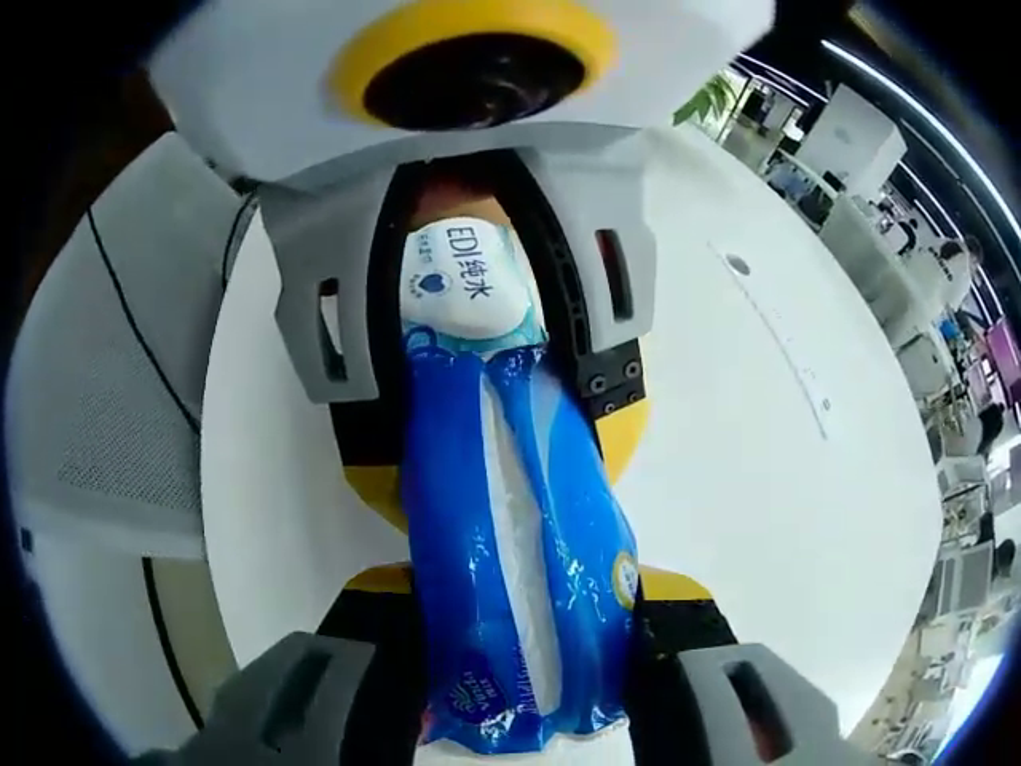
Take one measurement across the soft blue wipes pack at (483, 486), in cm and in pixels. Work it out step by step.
Physical size ≈ 5.7 cm
Edges: (403, 495), (603, 473)
Size in pixels = sqrt((603 - 403)^2 + (495 - 473)^2) = 201 px
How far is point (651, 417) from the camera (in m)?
0.234
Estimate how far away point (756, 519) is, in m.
0.212
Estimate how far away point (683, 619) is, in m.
0.065
